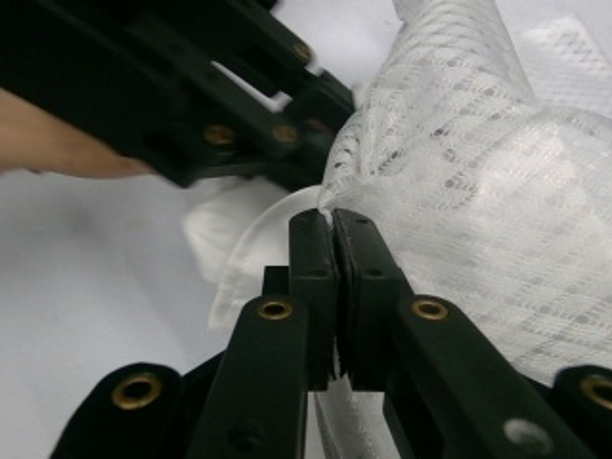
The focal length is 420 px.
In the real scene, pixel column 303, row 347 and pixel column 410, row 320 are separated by 0.7 inches, point to point.
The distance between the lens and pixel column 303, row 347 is 2.4 inches.
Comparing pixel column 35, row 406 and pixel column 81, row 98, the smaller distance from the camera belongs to pixel column 81, row 98.
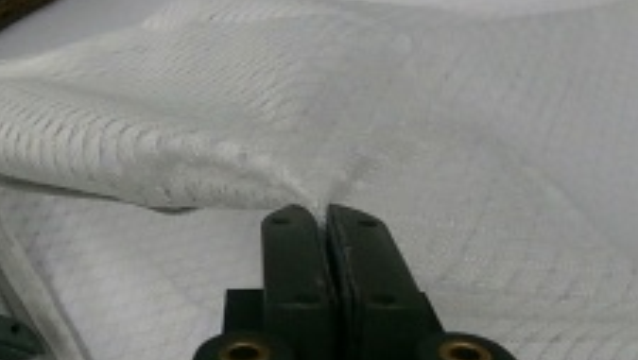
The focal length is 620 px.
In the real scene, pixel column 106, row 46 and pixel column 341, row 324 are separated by 8.5 inches, point to point.
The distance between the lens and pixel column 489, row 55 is 10.7 inches.
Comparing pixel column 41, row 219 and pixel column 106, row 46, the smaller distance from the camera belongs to pixel column 41, row 219.
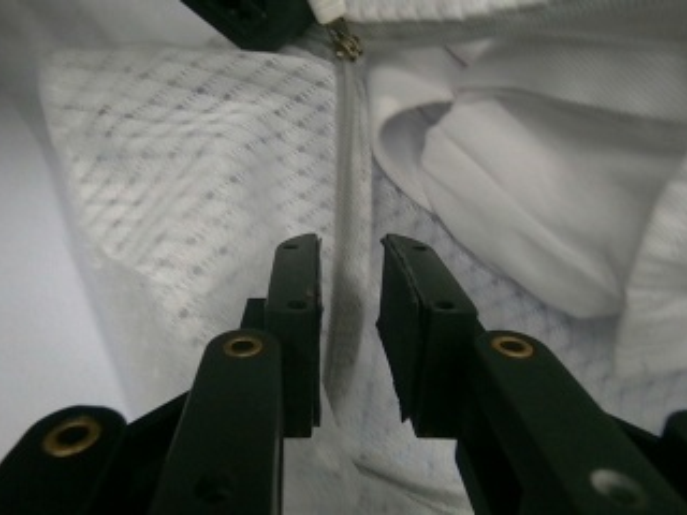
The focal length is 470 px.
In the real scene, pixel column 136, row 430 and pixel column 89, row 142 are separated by 3.0 inches, point to point.
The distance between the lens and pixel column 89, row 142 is 4.1 inches.
